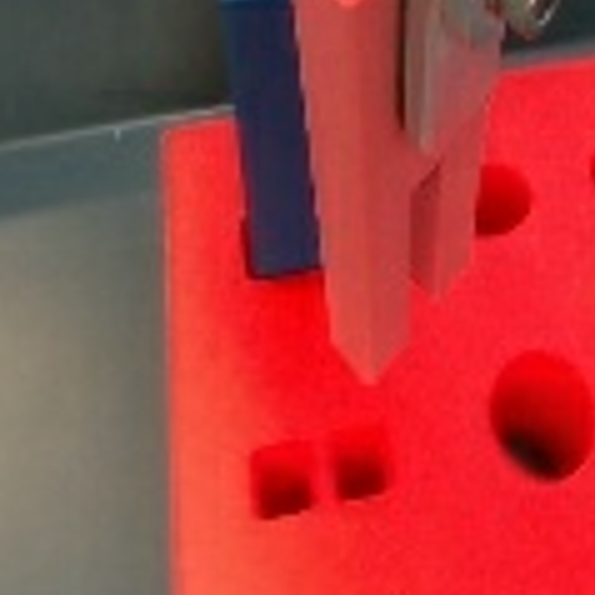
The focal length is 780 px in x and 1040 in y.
From the camera, how far is the surface at (x=417, y=67)? 13.0 cm
What's the range from the camera to the surface at (x=452, y=392)? 26.3 cm
Let me know the depth of the surface at (x=357, y=342). 18.8 cm
Does the camera see the surface at (x=97, y=537) from a shorter distance than the surface at (x=297, y=187)? Yes or no? No
the depth at the surface at (x=467, y=412)? 26.0 cm
What's the range from the camera to the surface at (x=337, y=587)? 24.0 cm
